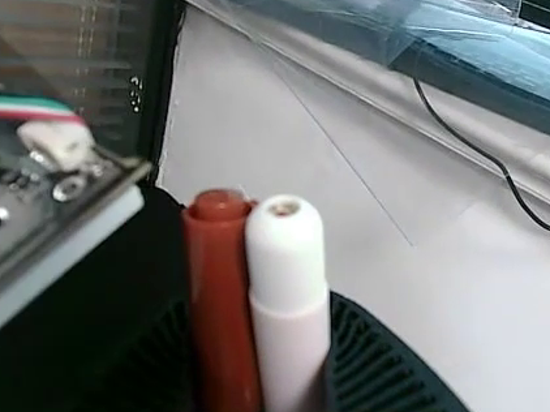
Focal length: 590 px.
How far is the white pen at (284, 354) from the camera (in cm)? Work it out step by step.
Physical size ≈ 1.3 cm
Endpoints: (256, 357), (329, 351)
Size in the image = sqrt((329 - 256)^2 + (357 - 351)^2) = 73 px
Depth = focal length * physical size / size in the image = 590 * 1.3 / 73 = 10.5 cm
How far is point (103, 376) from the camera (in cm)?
9.6
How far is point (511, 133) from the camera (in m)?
0.439
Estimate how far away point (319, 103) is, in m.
0.567
